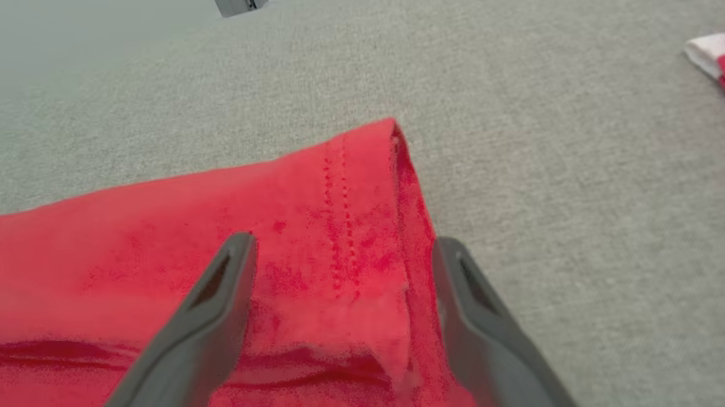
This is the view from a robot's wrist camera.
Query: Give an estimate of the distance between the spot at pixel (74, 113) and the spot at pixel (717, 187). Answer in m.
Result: 0.289
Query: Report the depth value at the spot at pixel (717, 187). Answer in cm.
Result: 13.5
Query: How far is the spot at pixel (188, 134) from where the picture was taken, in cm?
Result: 20.6
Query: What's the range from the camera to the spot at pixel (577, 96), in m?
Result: 0.172
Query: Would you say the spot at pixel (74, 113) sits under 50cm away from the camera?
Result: Yes
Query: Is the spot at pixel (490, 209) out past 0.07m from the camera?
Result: Yes
